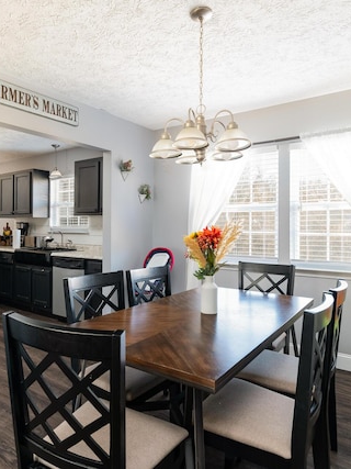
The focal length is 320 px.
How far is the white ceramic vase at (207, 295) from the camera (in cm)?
193.8
